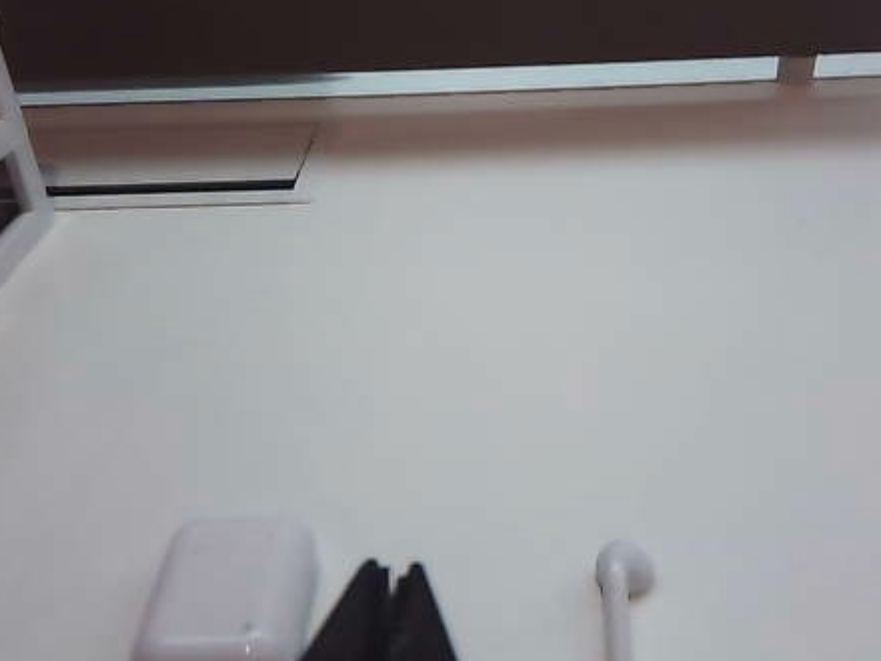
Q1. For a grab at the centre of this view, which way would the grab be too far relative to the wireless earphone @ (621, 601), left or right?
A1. Left

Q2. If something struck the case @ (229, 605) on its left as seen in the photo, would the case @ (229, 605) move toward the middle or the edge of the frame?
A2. The middle

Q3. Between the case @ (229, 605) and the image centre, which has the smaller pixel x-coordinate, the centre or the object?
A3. The object

